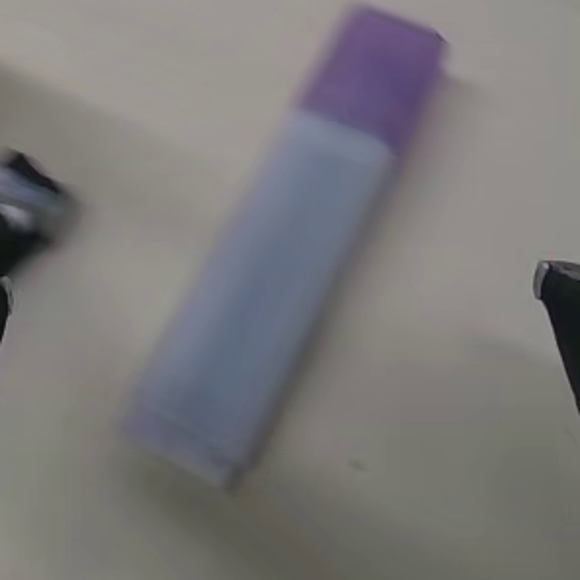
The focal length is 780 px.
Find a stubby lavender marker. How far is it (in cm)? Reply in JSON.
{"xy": [208, 392], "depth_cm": 14.6}
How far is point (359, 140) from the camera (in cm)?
17.1
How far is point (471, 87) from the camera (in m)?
0.196
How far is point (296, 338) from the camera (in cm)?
15.3
